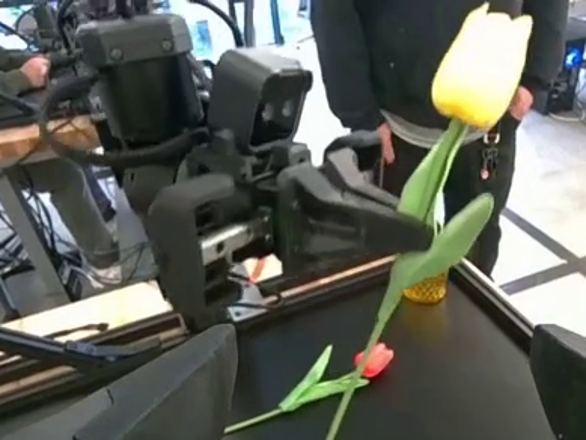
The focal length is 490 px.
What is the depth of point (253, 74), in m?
0.253
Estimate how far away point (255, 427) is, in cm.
55.5
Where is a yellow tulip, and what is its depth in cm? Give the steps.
Location: (481, 67)
Opposite edges: (449, 49), (518, 79)
Size in pixels = √((518 − 449)² + (79 − 49)²) = 75 px
True size ≈ 3.2 cm
Distance from the camera = focal length × true size / size in pixels = 490 × 3.2 / 75 = 20.9 cm
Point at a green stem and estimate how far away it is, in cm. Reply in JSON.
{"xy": [273, 413], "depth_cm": 56.4}
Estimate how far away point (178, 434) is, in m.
0.074
